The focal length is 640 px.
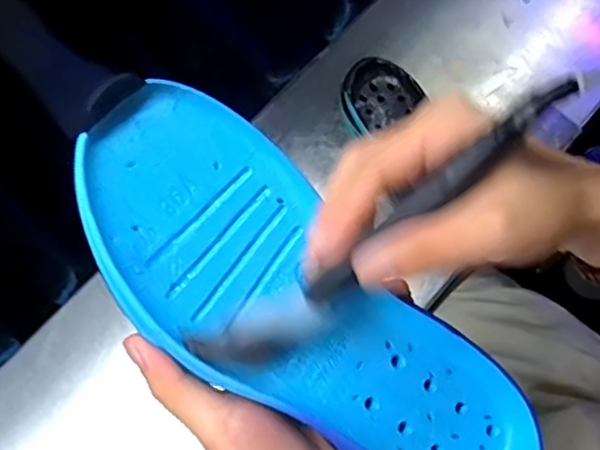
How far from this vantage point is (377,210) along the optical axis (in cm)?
23.3

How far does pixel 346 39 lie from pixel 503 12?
6.33 inches

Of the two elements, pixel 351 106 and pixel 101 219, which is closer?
pixel 101 219

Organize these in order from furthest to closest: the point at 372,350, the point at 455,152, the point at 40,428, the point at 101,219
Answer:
the point at 40,428 → the point at 372,350 → the point at 101,219 → the point at 455,152

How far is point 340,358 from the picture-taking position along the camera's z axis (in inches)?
11.38

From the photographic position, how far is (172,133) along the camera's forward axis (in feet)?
0.892

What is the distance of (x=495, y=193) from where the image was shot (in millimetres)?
227

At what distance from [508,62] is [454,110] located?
1.373 feet

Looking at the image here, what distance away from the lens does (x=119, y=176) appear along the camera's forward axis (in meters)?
0.262

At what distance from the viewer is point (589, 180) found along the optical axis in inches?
9.74

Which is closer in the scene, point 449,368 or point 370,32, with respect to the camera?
point 449,368

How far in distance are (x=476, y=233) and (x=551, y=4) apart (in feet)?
1.617

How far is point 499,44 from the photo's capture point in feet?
2.016

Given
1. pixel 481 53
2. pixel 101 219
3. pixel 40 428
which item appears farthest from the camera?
pixel 481 53

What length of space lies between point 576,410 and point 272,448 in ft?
0.828

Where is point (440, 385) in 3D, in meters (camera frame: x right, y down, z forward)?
(0.068, 0.078, 0.303)

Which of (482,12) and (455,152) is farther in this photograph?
(482,12)

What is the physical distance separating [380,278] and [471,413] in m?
0.115

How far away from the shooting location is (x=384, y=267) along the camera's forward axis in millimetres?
233

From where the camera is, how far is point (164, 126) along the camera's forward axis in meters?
0.270

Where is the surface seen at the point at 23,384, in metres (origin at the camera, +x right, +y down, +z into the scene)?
(-0.228, 0.133, 0.565)

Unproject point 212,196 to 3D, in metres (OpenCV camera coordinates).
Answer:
(-0.037, -0.012, 0.281)

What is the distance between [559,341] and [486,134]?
33.6 centimetres
